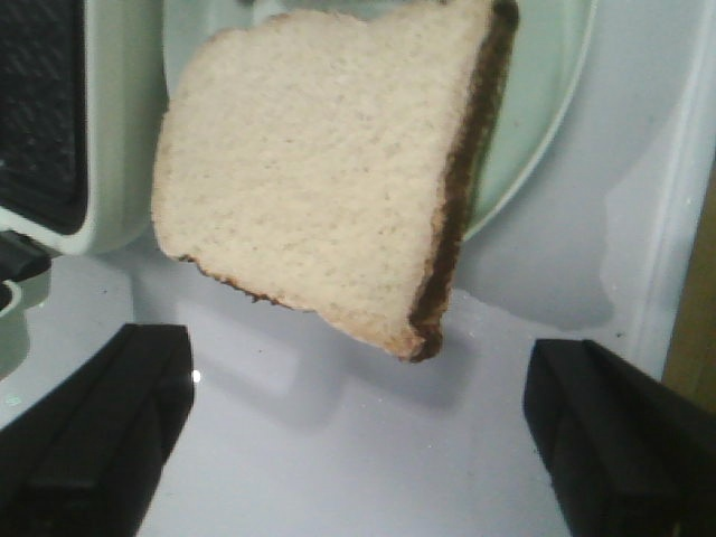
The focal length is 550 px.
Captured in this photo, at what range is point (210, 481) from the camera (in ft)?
1.000

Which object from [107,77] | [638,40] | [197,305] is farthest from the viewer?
[197,305]

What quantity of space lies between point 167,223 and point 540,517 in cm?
17.1

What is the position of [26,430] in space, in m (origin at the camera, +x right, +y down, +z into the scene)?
(-0.045, 0.025, 0.075)

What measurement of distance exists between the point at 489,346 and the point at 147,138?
17.2 centimetres

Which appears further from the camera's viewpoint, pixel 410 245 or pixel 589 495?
pixel 410 245

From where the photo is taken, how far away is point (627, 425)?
82mm

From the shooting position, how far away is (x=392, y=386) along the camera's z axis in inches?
8.43

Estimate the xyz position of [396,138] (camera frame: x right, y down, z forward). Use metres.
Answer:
(0.011, -0.030, 0.155)

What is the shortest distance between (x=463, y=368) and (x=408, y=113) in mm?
92

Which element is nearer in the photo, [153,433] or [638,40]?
[153,433]

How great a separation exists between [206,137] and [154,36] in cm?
6.5

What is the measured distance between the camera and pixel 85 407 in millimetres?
80

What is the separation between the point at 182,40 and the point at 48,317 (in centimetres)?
26.0

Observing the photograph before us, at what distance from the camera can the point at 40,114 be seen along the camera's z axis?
0.776 ft

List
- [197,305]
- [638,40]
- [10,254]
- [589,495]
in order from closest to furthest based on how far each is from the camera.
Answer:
[589,495]
[638,40]
[10,254]
[197,305]

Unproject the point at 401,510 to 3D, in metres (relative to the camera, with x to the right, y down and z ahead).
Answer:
(0.017, 0.107, 0.222)

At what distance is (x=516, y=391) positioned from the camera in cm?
18.1

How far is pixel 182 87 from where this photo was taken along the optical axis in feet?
0.698

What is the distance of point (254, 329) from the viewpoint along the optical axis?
260 mm

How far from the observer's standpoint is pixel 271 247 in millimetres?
185

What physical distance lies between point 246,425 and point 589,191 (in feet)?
0.658
